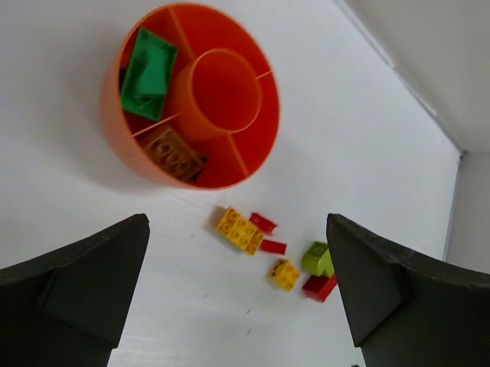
Q1. To centre the green brick @ (148, 74) by extending the frame, which side should I extend, right or left?
A1. left

Q2. Dragging the green brick @ (148, 74) to the left in the image: toward the centre or away from the centre?
A2. away from the centre

